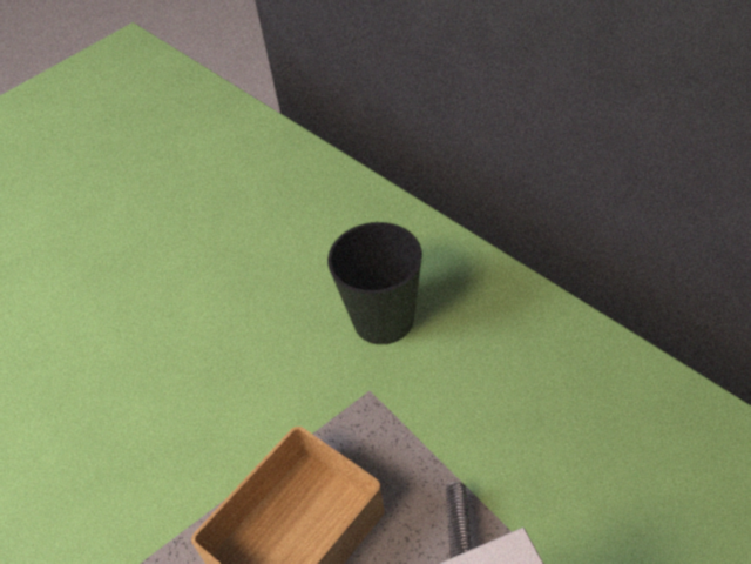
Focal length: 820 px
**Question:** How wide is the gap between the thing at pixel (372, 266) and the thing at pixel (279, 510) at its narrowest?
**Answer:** 10.9 centimetres

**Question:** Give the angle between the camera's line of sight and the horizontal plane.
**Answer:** 50 deg

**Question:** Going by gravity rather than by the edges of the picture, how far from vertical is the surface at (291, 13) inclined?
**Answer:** 0 deg

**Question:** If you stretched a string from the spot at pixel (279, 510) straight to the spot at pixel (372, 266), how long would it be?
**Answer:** 22.4 centimetres

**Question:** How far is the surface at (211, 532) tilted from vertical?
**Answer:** 0 deg

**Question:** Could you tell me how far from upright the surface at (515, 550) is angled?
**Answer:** 90 deg

